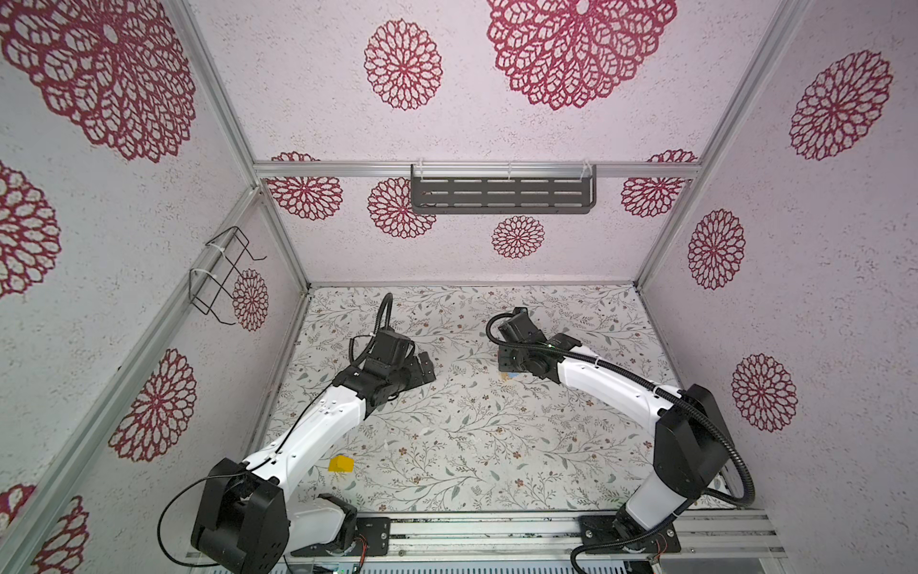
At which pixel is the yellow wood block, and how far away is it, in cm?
(341, 463), 84.6 cm
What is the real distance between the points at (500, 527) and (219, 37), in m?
1.20
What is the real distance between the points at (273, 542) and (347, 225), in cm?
87.9
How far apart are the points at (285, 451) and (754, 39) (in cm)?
118.0
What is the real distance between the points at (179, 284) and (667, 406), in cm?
89.4
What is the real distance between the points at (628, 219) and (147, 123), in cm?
117.5
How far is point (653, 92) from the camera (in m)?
0.83
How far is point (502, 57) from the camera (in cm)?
77.4
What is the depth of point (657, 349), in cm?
107.9
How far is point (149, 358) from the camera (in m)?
0.61
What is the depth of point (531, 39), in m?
0.75
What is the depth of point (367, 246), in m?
1.16
